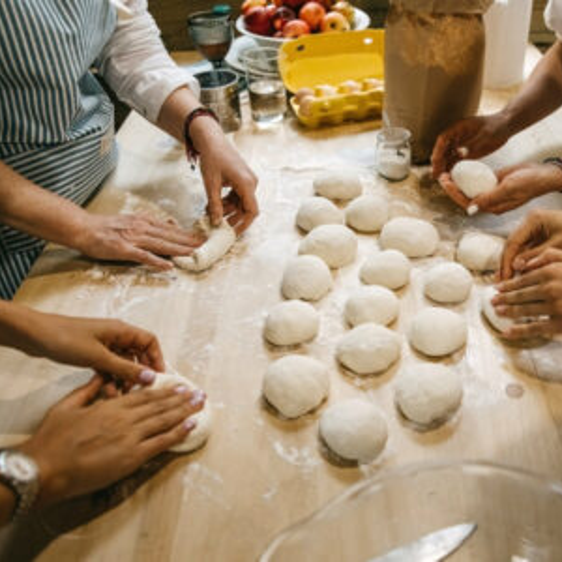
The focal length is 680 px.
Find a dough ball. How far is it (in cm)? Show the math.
Position in the image: (197, 416)
Endpoints: (171, 371), (199, 446)
Size in the image = √((199 - 171)² + (446 - 371)²) = 80 px
Physical size ≈ 8.5 cm
Depth = focal length × physical size / size in the image = 680 × 8.5 / 80 = 72.2 cm
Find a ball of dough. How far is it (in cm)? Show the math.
Position in the image: (354, 429)
Endpoints: (323, 416), (384, 443)
Size in the image = √((384 - 323)² + (443 - 416)²) = 67 px
Physical size ≈ 7.0 cm
Depth = focal length × physical size / size in the image = 680 × 7.0 / 67 = 71.0 cm
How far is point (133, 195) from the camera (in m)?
1.12
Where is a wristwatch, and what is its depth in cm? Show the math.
Position in the image: (15, 476)
Endpoints: (0, 450), (32, 504)
Size in the image = √((32 - 0)² + (504 - 450)²) = 63 px
Physical size ≈ 5.4 cm
Depth = focal length × physical size / size in the image = 680 × 5.4 / 63 = 58.3 cm
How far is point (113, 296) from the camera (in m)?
0.92
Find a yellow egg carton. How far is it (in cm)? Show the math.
Position in the image: (334, 77)
Endpoints: (285, 85), (383, 68)
Size in the image = √((383 - 285)² + (85 - 68)²) = 99 px
Physical size ≈ 20.8 cm
Depth = focal length × physical size / size in the image = 680 × 20.8 / 99 = 142.9 cm
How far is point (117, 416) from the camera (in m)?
0.67
